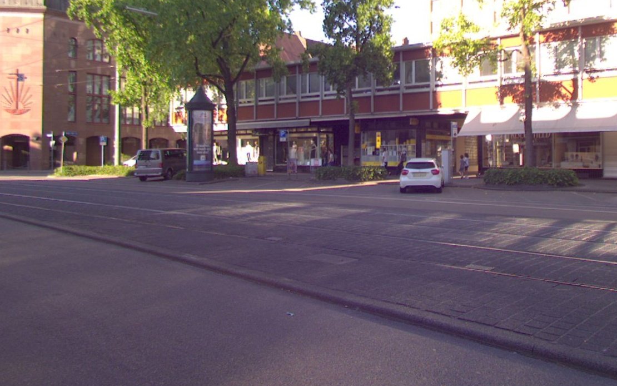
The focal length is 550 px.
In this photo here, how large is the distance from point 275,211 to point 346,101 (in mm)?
23972

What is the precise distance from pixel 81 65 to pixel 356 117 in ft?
129

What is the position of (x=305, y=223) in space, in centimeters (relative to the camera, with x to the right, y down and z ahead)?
(-2, 58, 1119)

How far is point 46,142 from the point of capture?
201 ft

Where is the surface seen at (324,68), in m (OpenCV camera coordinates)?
(1.01, -7.23, 32.77)

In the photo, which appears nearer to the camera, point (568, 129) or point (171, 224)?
point (171, 224)

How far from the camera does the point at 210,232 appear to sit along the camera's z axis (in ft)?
33.7

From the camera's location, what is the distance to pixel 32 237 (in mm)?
10575

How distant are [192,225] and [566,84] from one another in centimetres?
2254

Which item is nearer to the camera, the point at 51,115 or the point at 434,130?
the point at 434,130

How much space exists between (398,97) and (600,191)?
15.7 m

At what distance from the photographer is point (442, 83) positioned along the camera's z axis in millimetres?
31974

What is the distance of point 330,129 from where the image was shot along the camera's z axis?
42.7 m

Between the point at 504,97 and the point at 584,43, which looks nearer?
the point at 584,43

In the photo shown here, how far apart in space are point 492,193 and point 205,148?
17365 millimetres

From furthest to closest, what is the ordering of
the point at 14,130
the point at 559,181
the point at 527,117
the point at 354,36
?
the point at 14,130 > the point at 354,36 > the point at 527,117 > the point at 559,181

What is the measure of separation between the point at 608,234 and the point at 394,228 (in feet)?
12.1

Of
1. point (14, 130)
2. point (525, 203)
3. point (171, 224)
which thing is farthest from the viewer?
point (14, 130)

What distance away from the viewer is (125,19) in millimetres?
40245

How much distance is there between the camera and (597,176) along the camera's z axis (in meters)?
27.6

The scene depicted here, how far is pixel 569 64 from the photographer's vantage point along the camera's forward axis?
26.6 metres

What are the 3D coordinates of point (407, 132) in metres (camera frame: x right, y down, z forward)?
(7.10, -4.18, 38.90)

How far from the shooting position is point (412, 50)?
3305 cm
